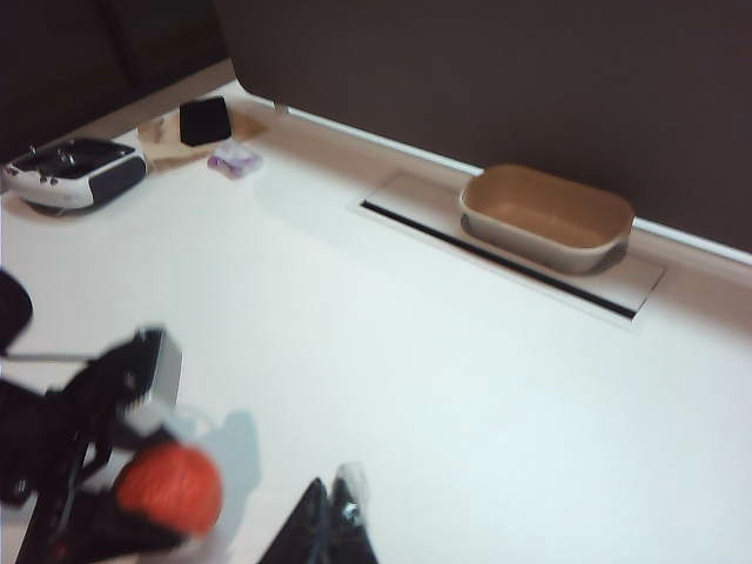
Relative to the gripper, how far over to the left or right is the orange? Around 137 mm left.
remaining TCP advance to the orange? 171 mm or so.
